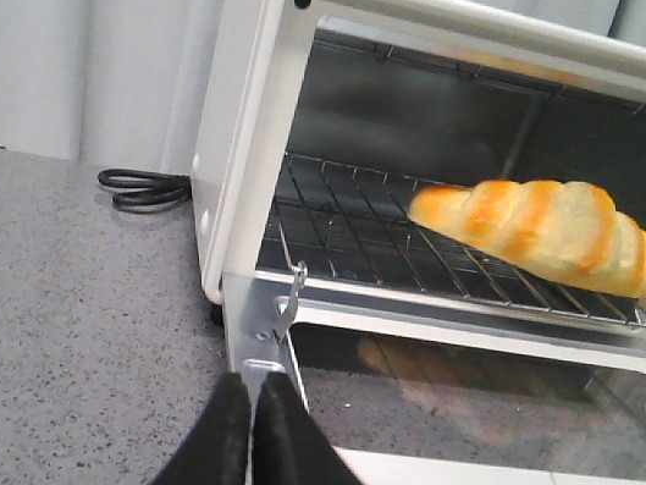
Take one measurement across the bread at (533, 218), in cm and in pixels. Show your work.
Actual size ≈ 5.3 cm
Edges: (523, 269), (541, 180)
Apparent size = √((541 − 523)² + (269 − 180)²) = 91 px
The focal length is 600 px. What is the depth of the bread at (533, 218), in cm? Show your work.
Distance from the camera = focal length × actual size / apparent size = 600 × 5.3 / 91 = 34.9 cm
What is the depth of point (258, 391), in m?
0.10
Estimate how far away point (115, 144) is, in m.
0.59
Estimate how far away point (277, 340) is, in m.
0.28
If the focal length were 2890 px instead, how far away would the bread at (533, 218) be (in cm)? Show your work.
Distance from the camera = focal length × actual size / apparent size = 2890 × 5.3 / 91 = 168.3 cm
